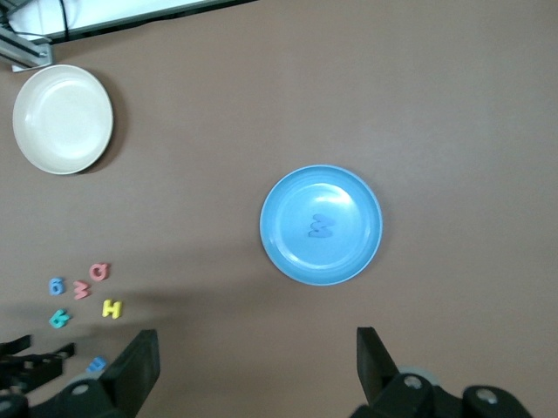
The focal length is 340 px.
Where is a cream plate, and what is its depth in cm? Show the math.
Location: (63, 119)
Edge pixels: (63, 64), (63, 174)
Size in the image = 174 - 64 = 110 px
Actual size ≈ 19.9 cm
Depth = focal length * actual size / size in the image = 340 * 19.9 / 110 = 61.5 cm
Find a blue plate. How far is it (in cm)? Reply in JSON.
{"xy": [349, 252], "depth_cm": 56.0}
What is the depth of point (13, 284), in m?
0.67
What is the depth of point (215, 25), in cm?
58.4
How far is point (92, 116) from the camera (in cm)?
61.9
